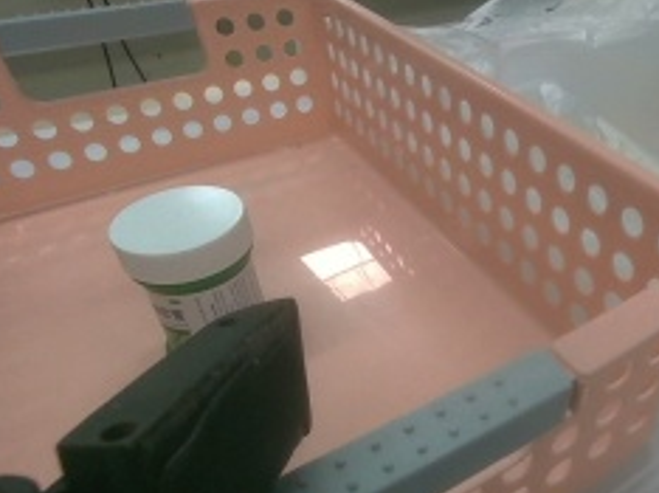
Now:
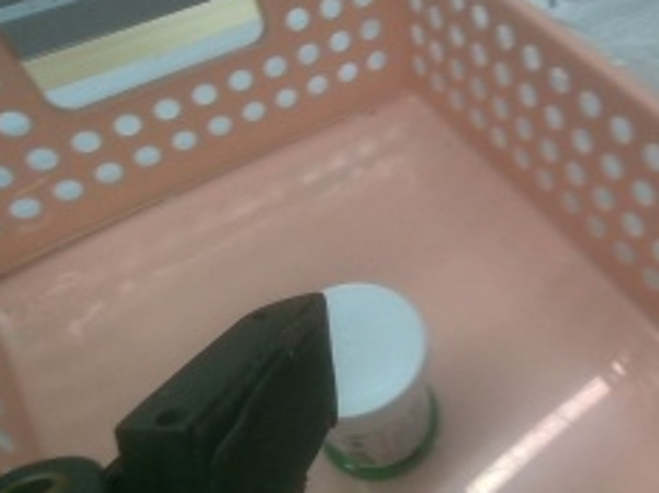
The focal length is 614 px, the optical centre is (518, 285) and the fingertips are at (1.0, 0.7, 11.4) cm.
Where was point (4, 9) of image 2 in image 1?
out of view
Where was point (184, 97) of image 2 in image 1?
[133, 107]
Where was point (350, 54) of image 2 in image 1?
[280, 95]
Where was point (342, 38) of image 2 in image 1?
[273, 79]
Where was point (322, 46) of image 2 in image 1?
[256, 84]
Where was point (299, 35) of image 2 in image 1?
[236, 71]
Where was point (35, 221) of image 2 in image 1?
out of view
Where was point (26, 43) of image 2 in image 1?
[10, 46]
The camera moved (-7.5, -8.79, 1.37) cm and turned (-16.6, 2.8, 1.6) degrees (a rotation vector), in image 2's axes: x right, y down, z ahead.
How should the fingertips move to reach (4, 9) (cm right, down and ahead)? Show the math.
In image 1: out of view, so can't triangulate
Depth by eye ≈ 19.6 cm
Right of the camera ≈ -16.6 cm
Down from the camera ≈ -8.9 cm
From the fingertips = (right, down, depth) - fingertips = (-16.6, -8.9, 19.6) - (1.0, 0.7, 11.4) = (-17.6, -9.6, 8.2) cm
Is that point where the fingertips would close? no
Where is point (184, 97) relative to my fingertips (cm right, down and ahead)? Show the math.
In image 1: (133, 107)
Lens distortion: small
Corrected for the turn = (133, 107) rotated by (16.6, -2.8, -1.6) degrees = (22, -107)
Shift in y = -107 - 97 = -204 px
Pixels from centre = -107 - 285 = -392 px
Depth = (focal length · move down - pixels from centre · move ahead) / shift = (614 · (-8.79) - (-392) · 1.37) / (-204) = (-5397.06 - (-537.04)) / (-204) = -4860.02 / (-204) = 23.8 cm
Right of the camera ≈ -13.1 cm
Down from the camera ≈ -7.4 cm
From the fingertips = (right, down, depth) - fingertips = (-13.1, -7.4, 23.8) - (1.0, 0.7, 11.4) = (-14.1, -8.1, 12.4) cm
Is that point where the fingertips would close? no
